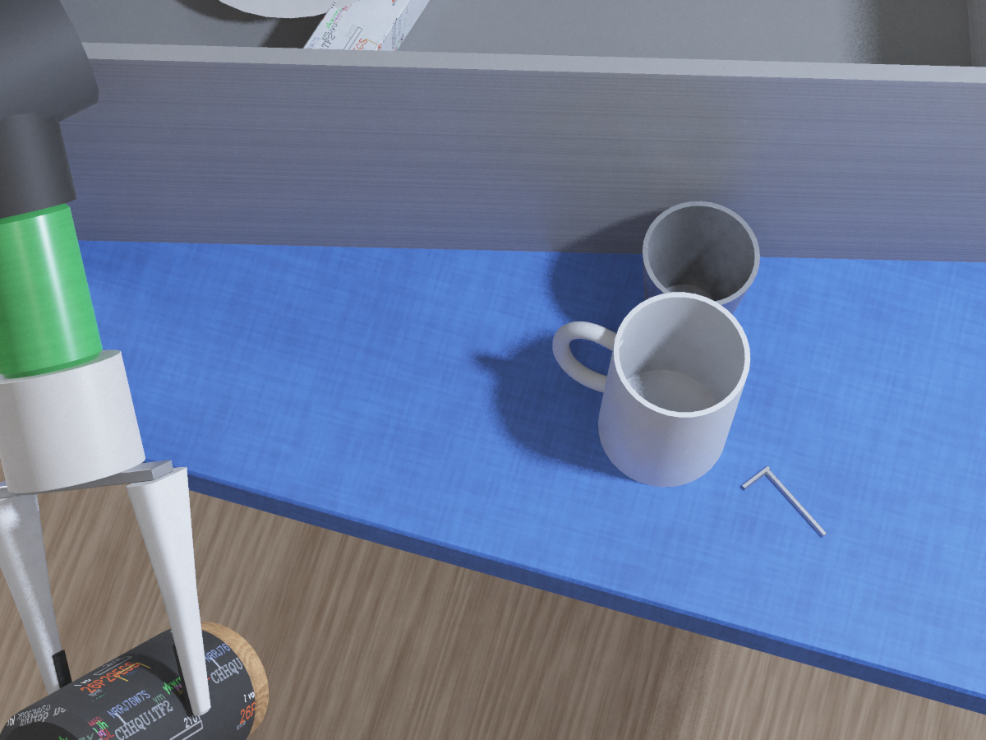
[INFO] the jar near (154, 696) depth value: 1.34 m.
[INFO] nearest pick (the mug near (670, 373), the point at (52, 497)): The mug near (670, 373).
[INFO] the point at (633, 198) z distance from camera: 1.63 m.
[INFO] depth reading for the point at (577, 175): 1.61 m.
